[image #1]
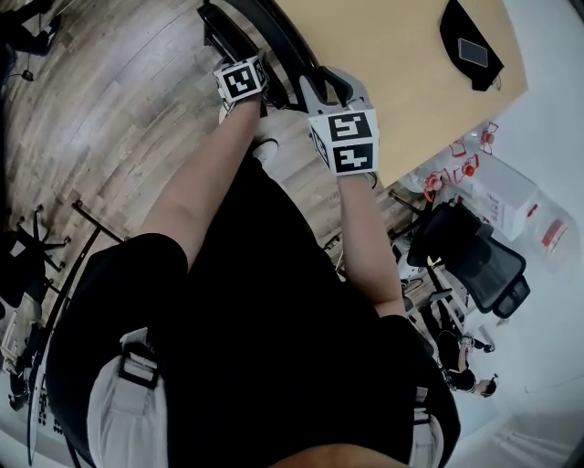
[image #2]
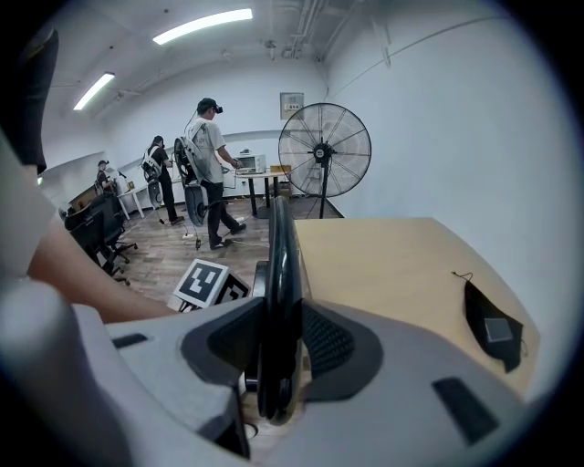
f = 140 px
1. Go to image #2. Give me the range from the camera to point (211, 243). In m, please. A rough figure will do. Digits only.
1.6
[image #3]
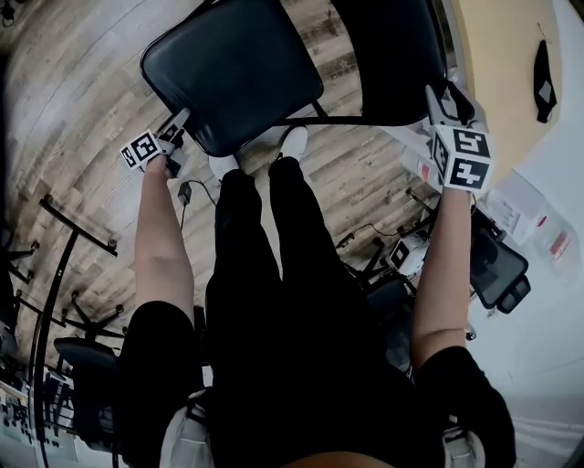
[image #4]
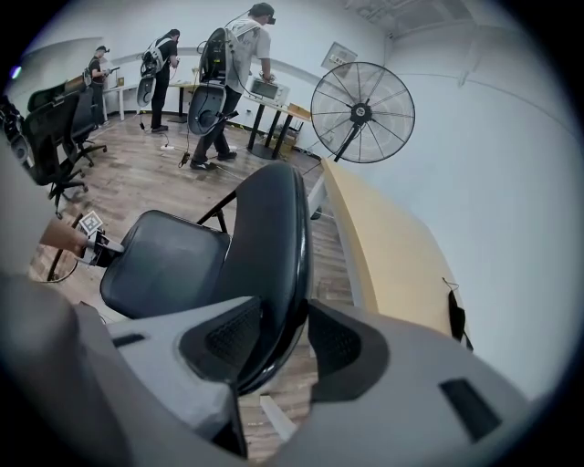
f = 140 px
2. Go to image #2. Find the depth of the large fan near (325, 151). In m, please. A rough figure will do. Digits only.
1.0
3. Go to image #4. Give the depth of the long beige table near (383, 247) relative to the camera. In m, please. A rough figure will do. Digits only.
0.3
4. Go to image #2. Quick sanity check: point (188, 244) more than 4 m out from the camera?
no
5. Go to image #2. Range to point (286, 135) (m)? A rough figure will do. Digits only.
1.1
